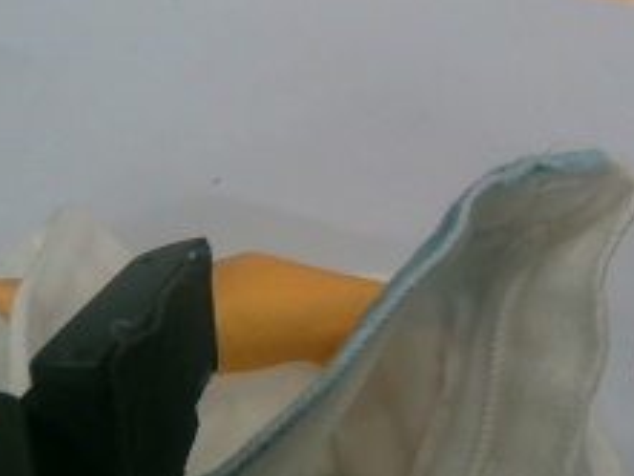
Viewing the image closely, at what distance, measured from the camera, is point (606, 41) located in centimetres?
23.0

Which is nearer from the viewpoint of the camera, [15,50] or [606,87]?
[606,87]

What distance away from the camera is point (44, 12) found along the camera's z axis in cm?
29.5

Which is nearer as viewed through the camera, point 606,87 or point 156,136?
point 606,87

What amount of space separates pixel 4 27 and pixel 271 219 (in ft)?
0.547

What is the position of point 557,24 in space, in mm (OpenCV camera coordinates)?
(95, -84, 238)

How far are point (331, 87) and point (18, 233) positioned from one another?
5.17 inches

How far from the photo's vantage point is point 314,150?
0.237 meters

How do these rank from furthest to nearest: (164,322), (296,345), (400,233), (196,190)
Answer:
(196,190) > (400,233) > (296,345) > (164,322)

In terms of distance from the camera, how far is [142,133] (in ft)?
0.839

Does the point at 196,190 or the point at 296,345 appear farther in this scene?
the point at 196,190

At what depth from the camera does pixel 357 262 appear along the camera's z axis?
21.5cm

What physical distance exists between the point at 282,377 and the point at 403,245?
60 mm

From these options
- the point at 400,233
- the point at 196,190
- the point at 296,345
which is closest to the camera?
the point at 296,345

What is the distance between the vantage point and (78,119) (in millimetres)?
265

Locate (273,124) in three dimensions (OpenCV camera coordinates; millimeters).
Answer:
(-16, -44, 245)

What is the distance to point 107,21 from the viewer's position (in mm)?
285

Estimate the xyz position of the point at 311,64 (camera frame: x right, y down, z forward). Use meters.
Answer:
(-0.002, -0.070, 0.254)

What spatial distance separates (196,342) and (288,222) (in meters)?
0.138

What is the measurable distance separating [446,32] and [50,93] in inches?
6.56

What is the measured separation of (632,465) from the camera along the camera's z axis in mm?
171

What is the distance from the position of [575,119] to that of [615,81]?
23 mm

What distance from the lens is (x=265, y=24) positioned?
0.267 m
